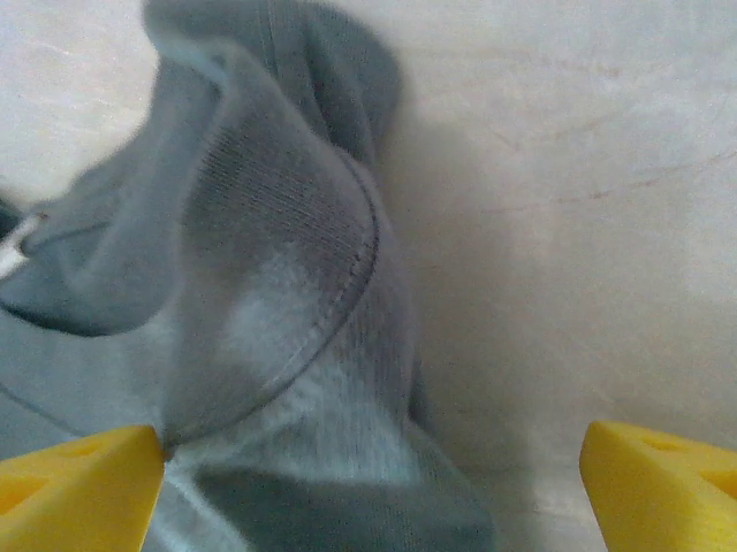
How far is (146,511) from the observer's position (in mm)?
89

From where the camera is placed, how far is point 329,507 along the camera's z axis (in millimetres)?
96

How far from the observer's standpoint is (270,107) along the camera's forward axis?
95mm

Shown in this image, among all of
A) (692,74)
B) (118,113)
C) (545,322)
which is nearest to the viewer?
(692,74)

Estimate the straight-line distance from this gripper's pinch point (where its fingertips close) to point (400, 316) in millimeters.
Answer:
28

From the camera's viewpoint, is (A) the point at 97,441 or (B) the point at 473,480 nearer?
(A) the point at 97,441

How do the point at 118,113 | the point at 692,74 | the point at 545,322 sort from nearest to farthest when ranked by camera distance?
the point at 692,74 < the point at 545,322 < the point at 118,113

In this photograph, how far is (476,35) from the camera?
0.097 m

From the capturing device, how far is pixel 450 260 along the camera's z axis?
0.110 metres

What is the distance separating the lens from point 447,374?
0.381 feet

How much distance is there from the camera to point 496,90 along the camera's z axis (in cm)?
9.8

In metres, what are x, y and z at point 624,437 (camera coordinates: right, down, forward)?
(0.047, 0.029, 0.080)

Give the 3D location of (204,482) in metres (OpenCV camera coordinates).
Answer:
(-0.033, 0.043, 0.093)

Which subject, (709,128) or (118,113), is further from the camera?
(118,113)

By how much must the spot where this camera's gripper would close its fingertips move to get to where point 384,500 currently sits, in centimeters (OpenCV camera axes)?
(0.3, 1.2, 0.2)

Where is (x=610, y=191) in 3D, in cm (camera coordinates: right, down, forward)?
(5.1, -1.8, 9.2)

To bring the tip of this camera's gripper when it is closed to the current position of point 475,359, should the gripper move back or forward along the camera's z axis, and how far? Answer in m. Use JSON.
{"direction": "forward", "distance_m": 0.019}

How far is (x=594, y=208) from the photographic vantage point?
9.4 centimetres

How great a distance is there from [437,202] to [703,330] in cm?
6.1

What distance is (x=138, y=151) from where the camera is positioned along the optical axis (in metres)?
0.143

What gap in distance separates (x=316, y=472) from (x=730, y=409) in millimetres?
85

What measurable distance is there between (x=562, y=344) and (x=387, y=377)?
0.139 feet

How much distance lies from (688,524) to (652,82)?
7.7 centimetres

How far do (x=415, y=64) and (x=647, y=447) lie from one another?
0.091 meters

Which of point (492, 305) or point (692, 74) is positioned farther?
point (492, 305)

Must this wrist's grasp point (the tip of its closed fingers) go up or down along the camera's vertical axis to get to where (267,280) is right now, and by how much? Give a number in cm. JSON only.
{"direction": "up", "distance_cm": 3.5}

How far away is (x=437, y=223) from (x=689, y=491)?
69mm
